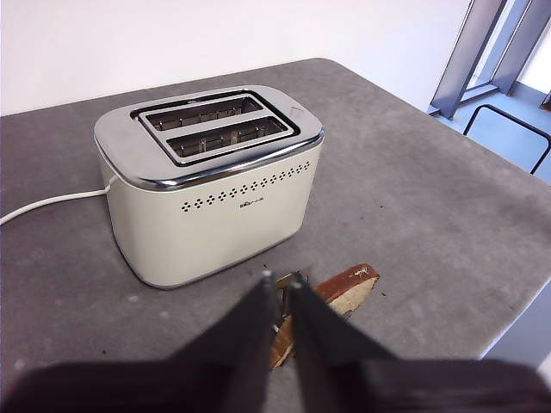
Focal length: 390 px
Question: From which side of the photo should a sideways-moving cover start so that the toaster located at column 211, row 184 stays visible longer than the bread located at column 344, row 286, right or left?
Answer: right

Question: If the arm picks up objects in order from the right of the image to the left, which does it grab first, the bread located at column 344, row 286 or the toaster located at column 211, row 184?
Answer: the bread

